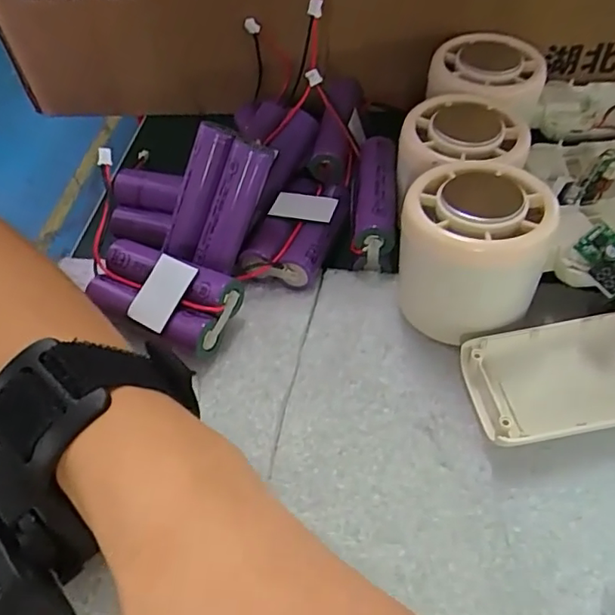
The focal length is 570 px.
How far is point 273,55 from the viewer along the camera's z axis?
0.320 m

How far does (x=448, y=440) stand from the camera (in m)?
0.211

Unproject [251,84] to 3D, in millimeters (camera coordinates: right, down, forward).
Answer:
(-34, -135, 344)

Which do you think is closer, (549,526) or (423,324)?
(549,526)

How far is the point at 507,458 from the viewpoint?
20.3 cm

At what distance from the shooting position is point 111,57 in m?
0.337

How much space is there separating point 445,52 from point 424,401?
18.5 cm

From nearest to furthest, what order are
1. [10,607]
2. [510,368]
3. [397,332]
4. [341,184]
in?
1. [10,607]
2. [510,368]
3. [397,332]
4. [341,184]

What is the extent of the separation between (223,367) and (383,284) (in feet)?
0.266

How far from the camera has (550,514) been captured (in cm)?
19.1

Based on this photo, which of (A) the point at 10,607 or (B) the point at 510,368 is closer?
(A) the point at 10,607

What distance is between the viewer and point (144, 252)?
0.833ft

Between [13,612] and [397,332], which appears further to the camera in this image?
[397,332]

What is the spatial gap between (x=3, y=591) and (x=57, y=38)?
0.989ft

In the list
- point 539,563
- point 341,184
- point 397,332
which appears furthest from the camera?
point 341,184

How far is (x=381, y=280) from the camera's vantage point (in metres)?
0.262

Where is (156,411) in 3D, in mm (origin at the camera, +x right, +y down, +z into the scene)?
(-45, 31, 168)

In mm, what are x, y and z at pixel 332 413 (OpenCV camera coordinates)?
(9, 41, 220)

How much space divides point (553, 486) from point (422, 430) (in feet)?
0.158

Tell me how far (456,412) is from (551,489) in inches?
1.60

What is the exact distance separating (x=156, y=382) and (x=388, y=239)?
12.4 cm

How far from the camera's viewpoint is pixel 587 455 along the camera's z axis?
0.201 m

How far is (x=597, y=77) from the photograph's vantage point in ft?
1.048
